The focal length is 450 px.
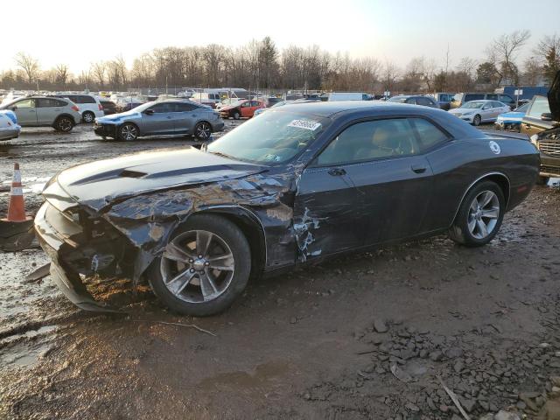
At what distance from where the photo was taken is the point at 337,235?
382 centimetres

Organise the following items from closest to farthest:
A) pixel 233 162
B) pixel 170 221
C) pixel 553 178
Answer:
pixel 170 221 < pixel 233 162 < pixel 553 178

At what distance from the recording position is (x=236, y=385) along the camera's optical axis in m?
2.67

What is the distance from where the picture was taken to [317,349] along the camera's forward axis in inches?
121

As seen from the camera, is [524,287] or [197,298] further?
[524,287]

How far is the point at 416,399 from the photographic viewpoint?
8.47ft

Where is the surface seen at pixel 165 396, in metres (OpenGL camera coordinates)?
(-0.65, -1.06, -2.55)

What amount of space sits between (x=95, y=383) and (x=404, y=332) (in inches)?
83.0

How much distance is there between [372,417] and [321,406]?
28 centimetres

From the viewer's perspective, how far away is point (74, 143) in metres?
15.5

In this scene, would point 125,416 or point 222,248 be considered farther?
point 222,248

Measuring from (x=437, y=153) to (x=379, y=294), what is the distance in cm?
158

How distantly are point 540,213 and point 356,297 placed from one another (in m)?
4.40

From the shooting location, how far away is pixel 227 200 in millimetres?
3293

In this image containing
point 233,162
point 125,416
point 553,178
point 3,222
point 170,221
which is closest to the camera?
point 125,416

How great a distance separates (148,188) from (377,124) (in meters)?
2.24

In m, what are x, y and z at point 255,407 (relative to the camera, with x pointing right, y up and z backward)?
(-0.13, -1.09, -2.48)

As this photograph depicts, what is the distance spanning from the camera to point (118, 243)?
3166 millimetres

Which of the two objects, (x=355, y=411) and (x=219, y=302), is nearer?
(x=355, y=411)

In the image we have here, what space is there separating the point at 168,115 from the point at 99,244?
14.3m

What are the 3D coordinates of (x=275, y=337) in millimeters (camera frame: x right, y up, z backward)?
(-34, -905, -3207)

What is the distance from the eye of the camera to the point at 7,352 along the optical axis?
2.96 m

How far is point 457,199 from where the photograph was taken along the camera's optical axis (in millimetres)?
4629
